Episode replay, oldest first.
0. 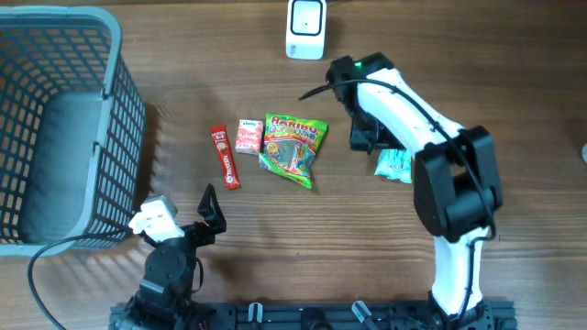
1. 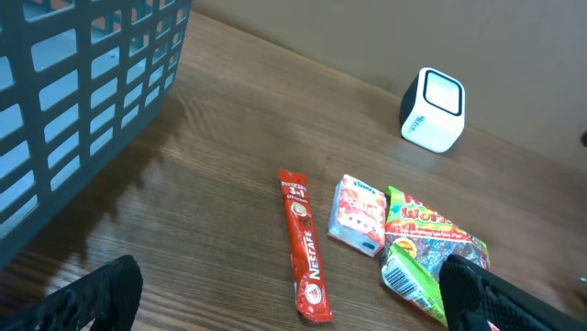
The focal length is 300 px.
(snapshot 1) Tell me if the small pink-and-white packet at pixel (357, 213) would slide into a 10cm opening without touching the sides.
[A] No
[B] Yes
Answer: [B] Yes
